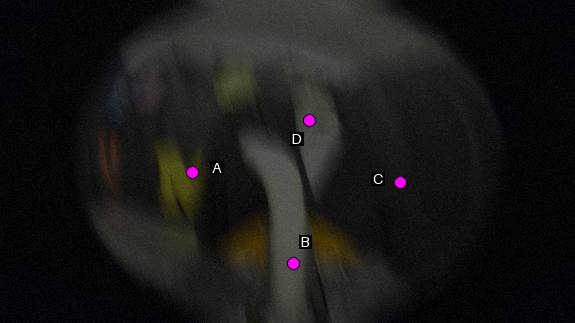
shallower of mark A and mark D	mark D
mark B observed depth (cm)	8
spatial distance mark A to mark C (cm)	82
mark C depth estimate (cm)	40
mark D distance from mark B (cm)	30
